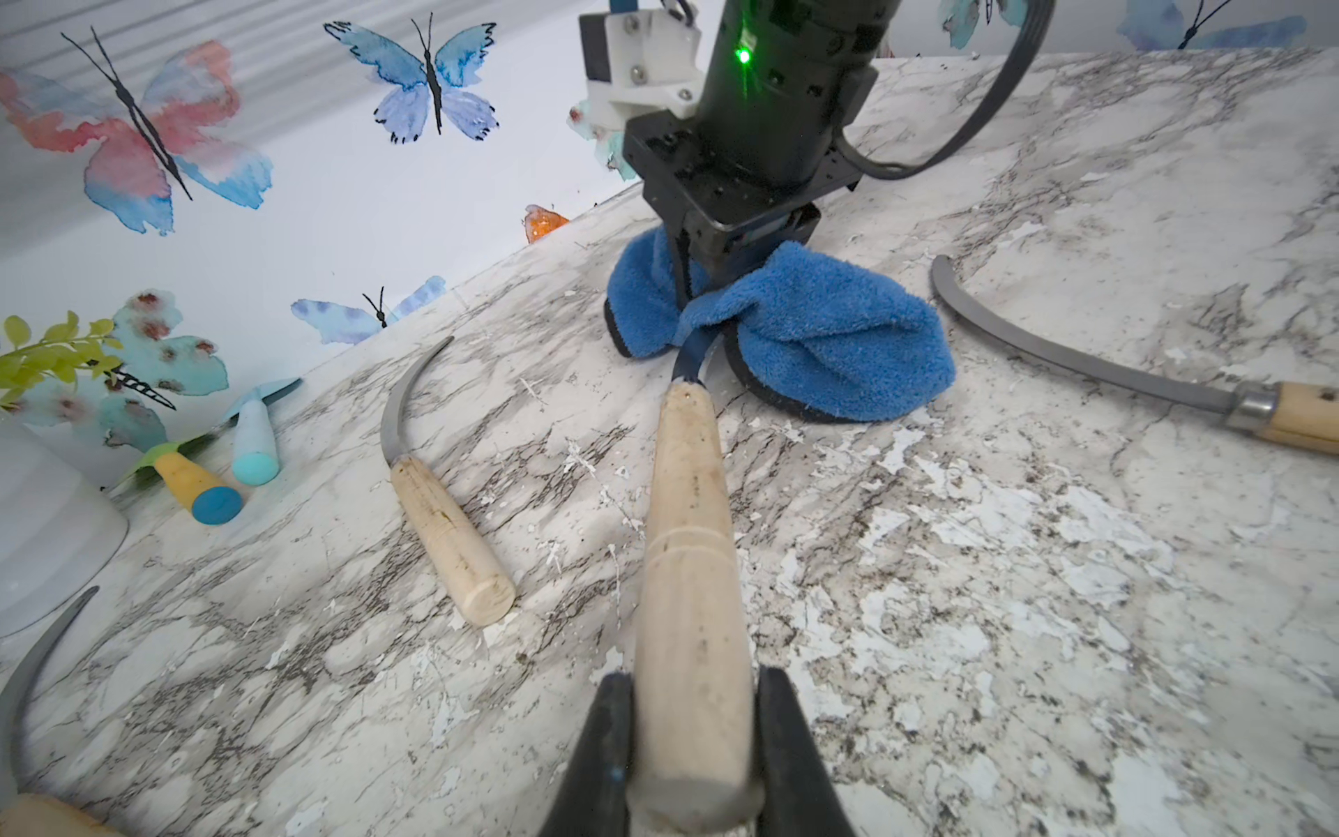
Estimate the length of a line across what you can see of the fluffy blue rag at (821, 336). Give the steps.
True size ≈ 18.2 cm
Endpoints: (616, 266), (953, 382)
Size in the image = √((953 − 616)² + (382 − 266)²) = 356 px
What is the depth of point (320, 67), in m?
0.396
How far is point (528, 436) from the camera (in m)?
0.292
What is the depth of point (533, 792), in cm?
16.5
